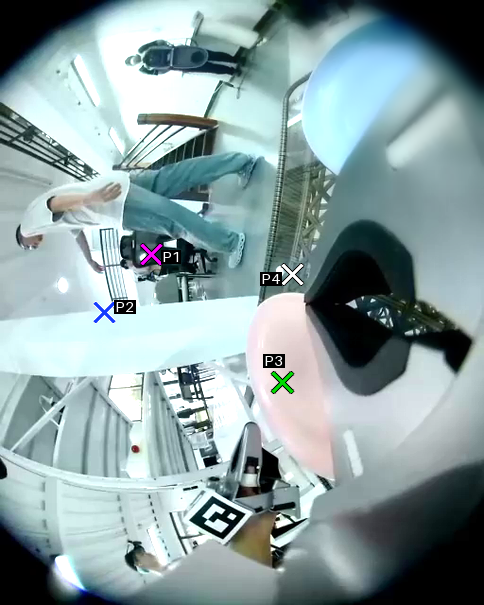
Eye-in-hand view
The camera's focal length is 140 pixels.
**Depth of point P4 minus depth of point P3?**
About 5 cm.

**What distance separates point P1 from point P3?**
About 182 cm.

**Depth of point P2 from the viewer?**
About 56 cm.

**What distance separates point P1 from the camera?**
About 148 cm.

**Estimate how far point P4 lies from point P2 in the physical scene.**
About 83 cm.

